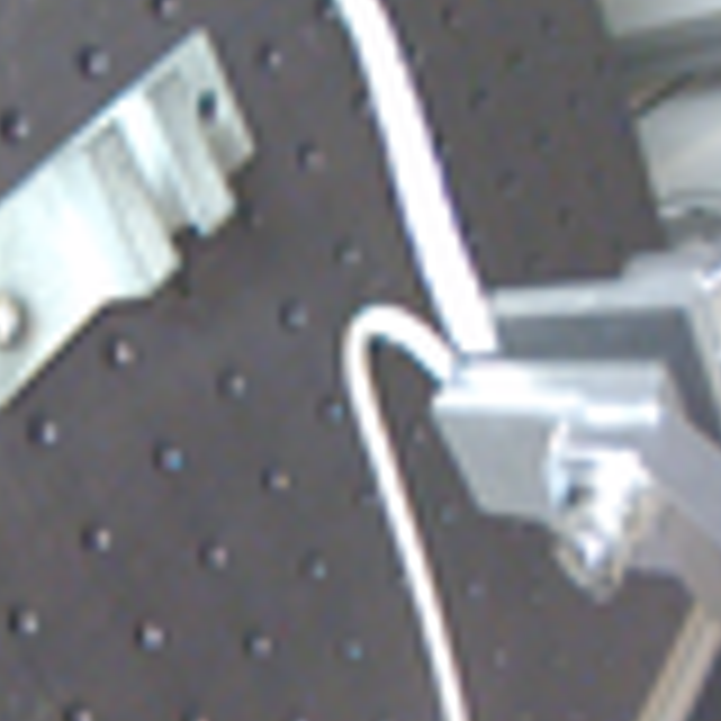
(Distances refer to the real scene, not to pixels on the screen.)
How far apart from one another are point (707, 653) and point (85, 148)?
14.47 inches

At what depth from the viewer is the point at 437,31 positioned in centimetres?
30.7

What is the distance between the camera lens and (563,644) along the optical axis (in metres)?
0.354

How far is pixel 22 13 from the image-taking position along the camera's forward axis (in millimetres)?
214

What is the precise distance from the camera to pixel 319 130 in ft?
0.899

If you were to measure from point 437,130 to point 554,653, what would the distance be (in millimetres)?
155

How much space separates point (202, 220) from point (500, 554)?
0.159 m

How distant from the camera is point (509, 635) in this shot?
0.332 m

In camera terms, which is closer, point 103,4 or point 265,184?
point 103,4

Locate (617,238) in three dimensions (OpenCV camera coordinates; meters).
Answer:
(0.105, -0.037, 0.376)

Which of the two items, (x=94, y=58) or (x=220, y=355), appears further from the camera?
(x=220, y=355)

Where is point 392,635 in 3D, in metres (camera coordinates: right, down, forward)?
(0.010, 0.065, 0.294)

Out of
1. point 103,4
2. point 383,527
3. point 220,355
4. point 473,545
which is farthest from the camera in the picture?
point 473,545

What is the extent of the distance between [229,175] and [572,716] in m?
0.215

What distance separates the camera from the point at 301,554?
27.0 cm

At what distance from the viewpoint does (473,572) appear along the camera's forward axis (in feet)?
1.046

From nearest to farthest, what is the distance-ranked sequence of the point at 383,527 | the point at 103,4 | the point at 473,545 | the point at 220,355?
1. the point at 103,4
2. the point at 220,355
3. the point at 383,527
4. the point at 473,545

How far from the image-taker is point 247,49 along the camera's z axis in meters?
0.257

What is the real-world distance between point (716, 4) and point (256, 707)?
96.9cm

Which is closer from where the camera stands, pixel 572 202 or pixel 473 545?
pixel 473 545

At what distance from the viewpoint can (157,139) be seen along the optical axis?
0.737ft

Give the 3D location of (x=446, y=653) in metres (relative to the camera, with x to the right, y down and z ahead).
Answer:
(0.029, 0.072, 0.307)
